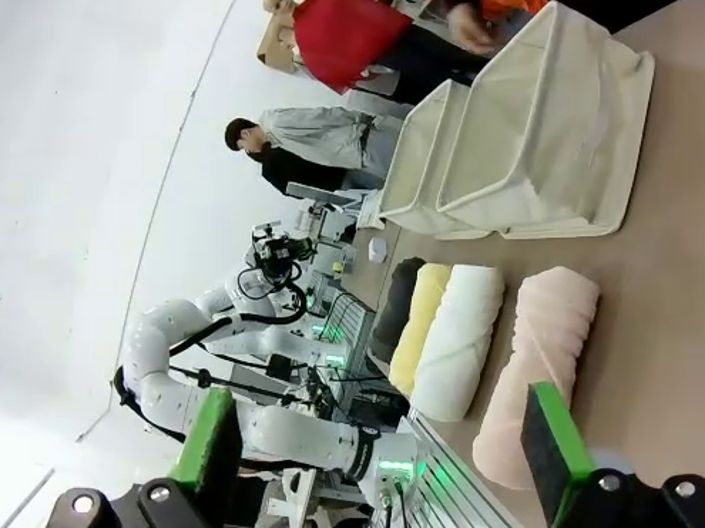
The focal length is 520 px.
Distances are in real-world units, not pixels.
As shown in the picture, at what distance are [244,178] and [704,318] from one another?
4899 millimetres

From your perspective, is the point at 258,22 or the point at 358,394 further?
the point at 258,22

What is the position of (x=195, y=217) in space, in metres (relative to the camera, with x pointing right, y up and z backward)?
(-1.538, 0.455, -4.872)

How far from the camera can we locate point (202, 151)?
4850 millimetres

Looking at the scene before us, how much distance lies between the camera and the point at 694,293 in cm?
35.2

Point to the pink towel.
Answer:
(540, 366)

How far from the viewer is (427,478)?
1.04m

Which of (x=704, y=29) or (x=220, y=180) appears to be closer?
(x=704, y=29)

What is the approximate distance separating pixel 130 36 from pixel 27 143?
4.895 feet

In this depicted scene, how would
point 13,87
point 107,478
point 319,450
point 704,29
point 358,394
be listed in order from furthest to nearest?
point 13,87
point 107,478
point 358,394
point 319,450
point 704,29

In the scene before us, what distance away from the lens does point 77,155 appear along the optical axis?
4.54 m

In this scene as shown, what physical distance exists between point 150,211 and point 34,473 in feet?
8.72

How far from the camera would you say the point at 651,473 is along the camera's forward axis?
13.17 inches

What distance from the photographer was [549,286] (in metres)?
0.47

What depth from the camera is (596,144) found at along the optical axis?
1.514 ft

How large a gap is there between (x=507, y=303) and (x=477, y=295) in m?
0.05

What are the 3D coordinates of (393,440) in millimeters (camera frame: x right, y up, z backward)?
(93, -417, -1163)

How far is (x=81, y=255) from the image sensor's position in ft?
15.16
